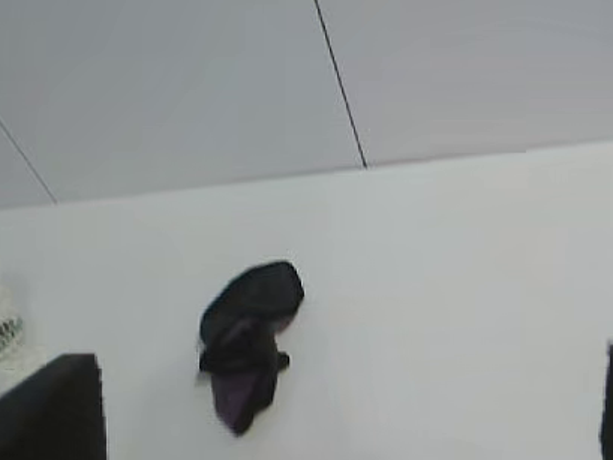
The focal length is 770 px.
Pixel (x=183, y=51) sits 29.5 inches from the camera.
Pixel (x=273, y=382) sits 22.6 inches from the camera.
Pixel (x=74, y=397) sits 4.3 inches from the camera.
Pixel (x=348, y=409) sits 22.9 inches from the camera.
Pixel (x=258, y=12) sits 27.7 inches from the camera.
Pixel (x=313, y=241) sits 29.9 inches from the camera.
